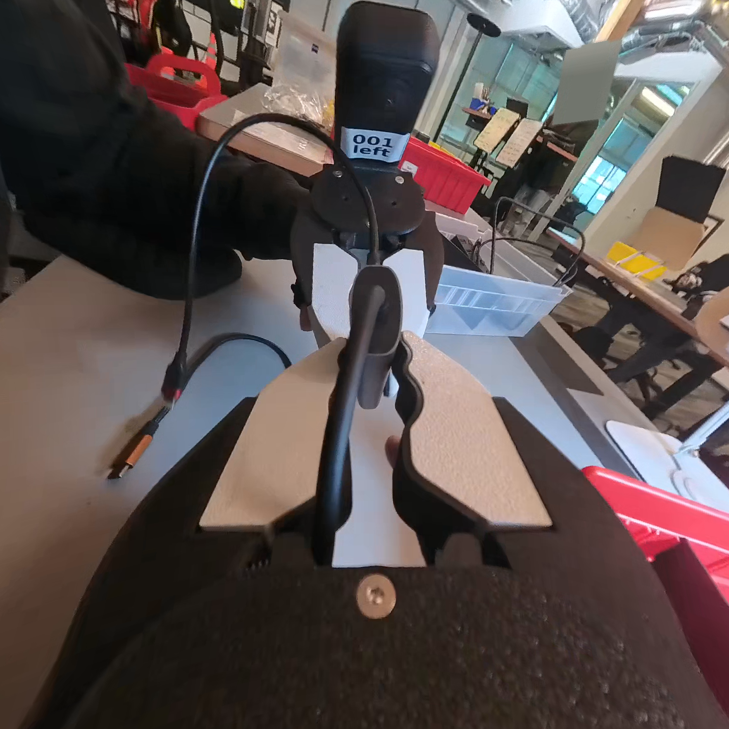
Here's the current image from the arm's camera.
Question: How much deeper does the orange plug at x=136, y=451 sit in the image than the surface at x=36, y=590, in centimeters? Answer in a sentence.
Answer: The orange plug at x=136, y=451 sits deeper in the scene than the surface at x=36, y=590, by 4.7 centimeters.

Question: Which has more distance from the camera: the surface at x=129, y=447 or the red-tipped plug at x=172, y=384? Answer in a sentence.
Answer: Of the red-tipped plug at x=172, y=384 and the surface at x=129, y=447, the more distant from the viewpoint is the red-tipped plug at x=172, y=384.

Question: Which one is closer to the lens, the surface at x=651, y=98 or the surface at x=30, y=270, in this image? Answer in a sentence.
Answer: The nearer to the camera, of the surface at x=651, y=98 and the surface at x=30, y=270, is the surface at x=30, y=270.

Question: Let me know the depth of the surface at x=34, y=566. Answer in centimeters. Answer in a sentence.
Answer: From where the picture was taken, the surface at x=34, y=566 is about 15.4 centimeters away.

